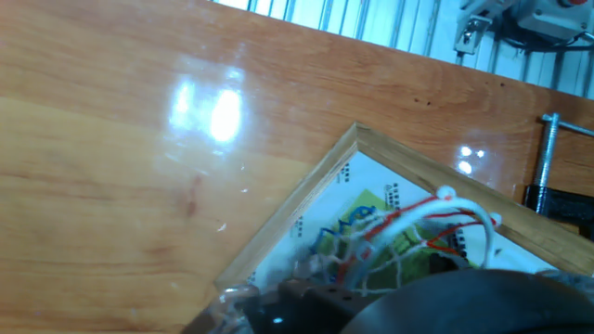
Depth reading at point <295, 16>?
Point <295, 16> has a depth from the camera of 516 mm.
From the camera, how far is point <461, 139>?
As far as I can tell, point <461, 139> is 542 mm from the camera.
What's the distance to point <377, 75> from the camera position?
The image puts point <377, 75> at a depth of 528 mm.
If I'm looking through this camera, how far away is point <79, 256>?
In this image, the depth of point <79, 256> is roughly 485 mm.
